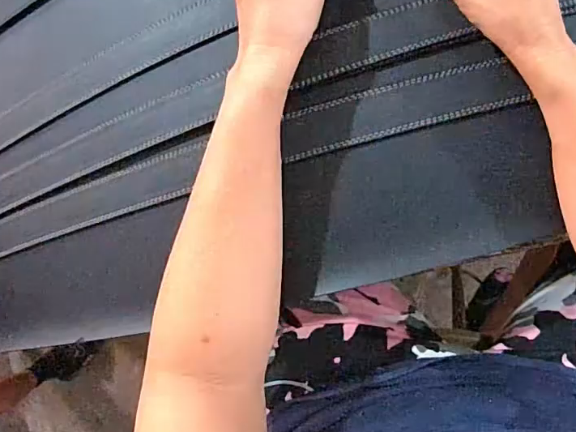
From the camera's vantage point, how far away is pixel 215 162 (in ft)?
0.96

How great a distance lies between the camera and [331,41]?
31.4cm

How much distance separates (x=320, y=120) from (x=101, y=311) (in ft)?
0.73

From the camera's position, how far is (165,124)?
1.132 ft

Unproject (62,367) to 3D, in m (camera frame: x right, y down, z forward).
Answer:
(-0.716, 0.467, 1.397)

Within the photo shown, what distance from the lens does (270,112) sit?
295mm

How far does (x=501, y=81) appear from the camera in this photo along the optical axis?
29.3 centimetres

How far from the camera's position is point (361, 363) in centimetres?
40.4

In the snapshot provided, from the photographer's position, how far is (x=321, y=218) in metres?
0.33

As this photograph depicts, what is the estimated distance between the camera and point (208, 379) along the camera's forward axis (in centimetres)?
28.4

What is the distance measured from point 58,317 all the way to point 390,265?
0.889 feet

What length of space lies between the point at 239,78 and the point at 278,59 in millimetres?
25

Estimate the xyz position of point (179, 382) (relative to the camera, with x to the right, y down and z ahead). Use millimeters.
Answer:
(-67, 99, 283)

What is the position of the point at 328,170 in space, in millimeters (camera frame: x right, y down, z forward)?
(26, -29, 324)

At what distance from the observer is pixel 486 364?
380 millimetres
